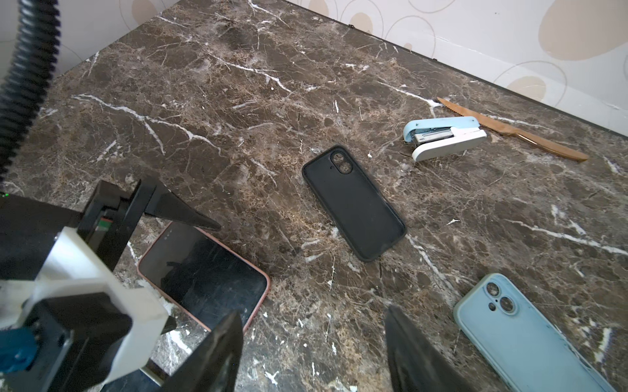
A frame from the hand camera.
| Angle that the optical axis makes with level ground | 65° |
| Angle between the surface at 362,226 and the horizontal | 1° |
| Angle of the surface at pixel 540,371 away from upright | 89° |
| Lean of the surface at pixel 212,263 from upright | 89° |
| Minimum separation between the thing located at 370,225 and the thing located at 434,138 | 2.5 inches |
